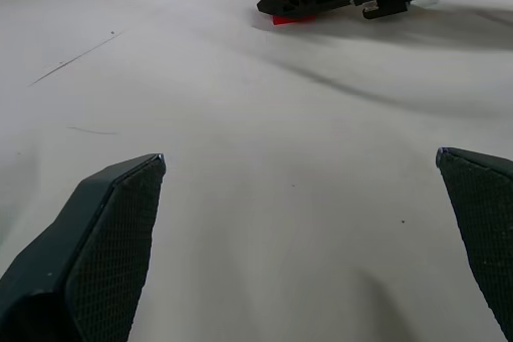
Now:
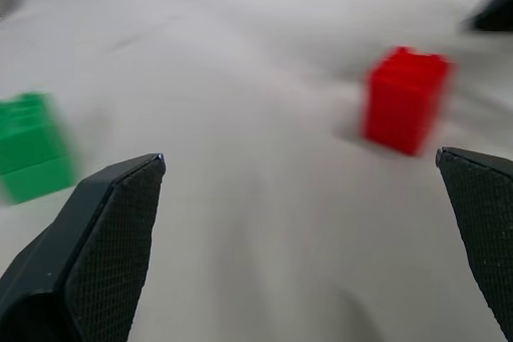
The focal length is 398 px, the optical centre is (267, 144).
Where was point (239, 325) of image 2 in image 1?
out of view
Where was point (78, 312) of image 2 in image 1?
on the gripper
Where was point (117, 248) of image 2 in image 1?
on the gripper
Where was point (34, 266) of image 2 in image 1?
on the gripper
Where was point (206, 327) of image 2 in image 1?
out of view
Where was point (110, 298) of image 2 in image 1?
on the gripper
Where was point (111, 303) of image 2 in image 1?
on the gripper
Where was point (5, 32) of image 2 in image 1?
out of view
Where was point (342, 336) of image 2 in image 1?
out of view
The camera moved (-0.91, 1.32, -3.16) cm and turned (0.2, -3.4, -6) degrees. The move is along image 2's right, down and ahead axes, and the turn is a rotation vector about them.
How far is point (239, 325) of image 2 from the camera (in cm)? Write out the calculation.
In image 1: out of view, so can't triangulate
Depth ≈ 13.0 cm
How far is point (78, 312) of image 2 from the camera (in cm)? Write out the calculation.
In image 1: it moves with the camera, so can't triangulate
Depth ≈ 5.8 cm
